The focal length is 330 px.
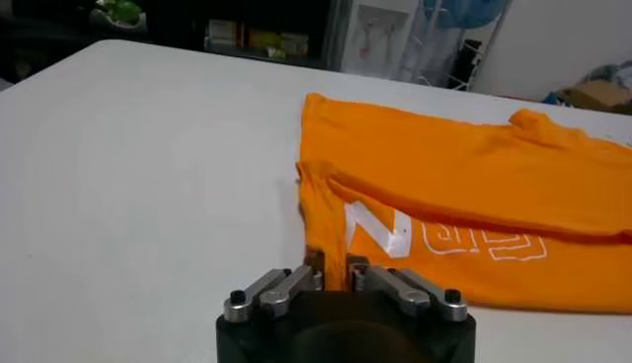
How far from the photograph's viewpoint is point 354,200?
0.935 ft

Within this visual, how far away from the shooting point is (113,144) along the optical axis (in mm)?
301

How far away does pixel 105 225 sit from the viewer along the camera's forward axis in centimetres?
22.6

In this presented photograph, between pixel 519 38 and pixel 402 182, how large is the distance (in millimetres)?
2166

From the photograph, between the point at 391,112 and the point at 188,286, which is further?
the point at 391,112

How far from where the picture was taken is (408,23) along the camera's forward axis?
1492 mm

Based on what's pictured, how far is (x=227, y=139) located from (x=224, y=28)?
156.2 cm

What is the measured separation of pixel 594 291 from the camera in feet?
0.80

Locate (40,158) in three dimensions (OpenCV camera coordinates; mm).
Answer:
(-234, -22, 270)

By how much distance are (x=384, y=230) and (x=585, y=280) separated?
0.528 feet

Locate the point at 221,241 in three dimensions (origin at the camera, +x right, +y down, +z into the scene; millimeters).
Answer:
(-70, 40, 232)

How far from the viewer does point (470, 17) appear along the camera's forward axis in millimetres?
1418

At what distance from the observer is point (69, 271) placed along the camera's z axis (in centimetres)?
19.4

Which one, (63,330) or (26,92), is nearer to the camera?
(63,330)

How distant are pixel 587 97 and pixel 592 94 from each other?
0.103 ft

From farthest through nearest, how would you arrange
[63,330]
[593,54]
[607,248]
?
[593,54], [607,248], [63,330]

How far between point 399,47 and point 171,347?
1650mm

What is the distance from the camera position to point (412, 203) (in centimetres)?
28.6

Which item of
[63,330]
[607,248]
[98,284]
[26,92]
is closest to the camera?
[63,330]

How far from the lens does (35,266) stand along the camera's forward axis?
193mm

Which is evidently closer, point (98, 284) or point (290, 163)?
point (98, 284)

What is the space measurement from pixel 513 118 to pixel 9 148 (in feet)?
1.99

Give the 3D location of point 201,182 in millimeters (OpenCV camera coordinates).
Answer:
(-101, -1, 278)
